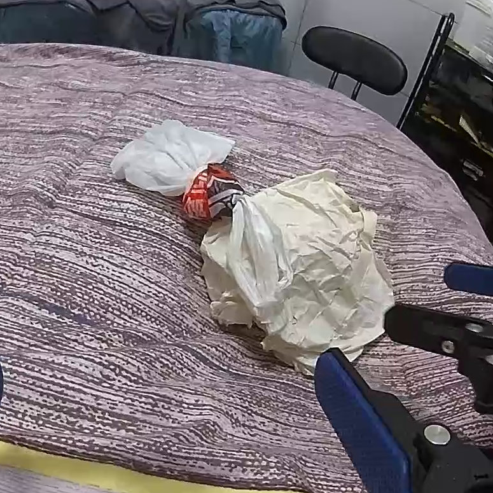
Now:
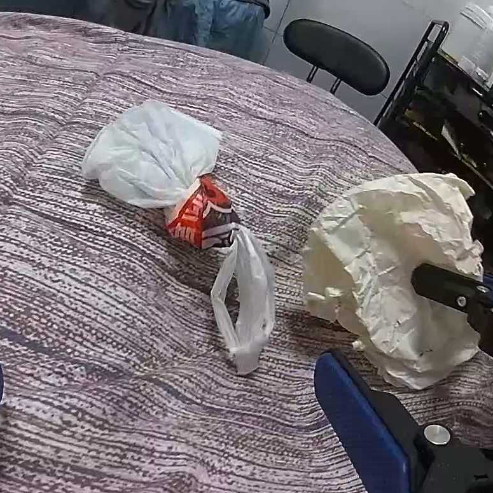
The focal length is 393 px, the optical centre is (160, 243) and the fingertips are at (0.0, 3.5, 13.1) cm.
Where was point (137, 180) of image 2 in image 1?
[153, 171]
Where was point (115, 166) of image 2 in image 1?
[136, 162]
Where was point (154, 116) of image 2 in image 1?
[174, 125]
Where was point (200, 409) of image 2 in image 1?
[227, 375]
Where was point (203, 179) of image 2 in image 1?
[212, 165]
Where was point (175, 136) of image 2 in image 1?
[189, 141]
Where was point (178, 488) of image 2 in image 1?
[203, 431]
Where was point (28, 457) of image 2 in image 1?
[72, 404]
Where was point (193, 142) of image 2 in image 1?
[205, 144]
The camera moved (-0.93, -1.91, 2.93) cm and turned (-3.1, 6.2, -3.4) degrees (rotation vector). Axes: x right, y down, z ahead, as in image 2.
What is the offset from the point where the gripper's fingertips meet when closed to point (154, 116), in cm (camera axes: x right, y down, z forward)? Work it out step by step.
In image 1: (174, 125)
Lens distortion: too large to triangulate
Depth by eye ≈ 24.1 cm
Right of the camera ≈ -0.4 cm
Down from the camera ≈ -8.1 cm
From the fingertips = (right, down, depth) − fingertips = (-0.4, -8.1, 24.1) − (0.0, 3.5, 13.1) = (-0.4, -11.6, 11.0) cm
Is that point where the fingertips would close? no
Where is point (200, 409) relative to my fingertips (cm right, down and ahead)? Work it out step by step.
In image 1: (227, 375)
Lens distortion: too large to triangulate
Depth by eye ≈ 17.3 cm
Right of the camera ≈ 1.9 cm
Down from the camera ≈ 7.9 cm
From the fingertips = (right, down, depth) − fingertips = (1.9, 7.9, 17.3) − (0.0, 3.5, 13.1) = (1.9, 4.4, 4.2) cm
Is that point where the fingertips would close? no
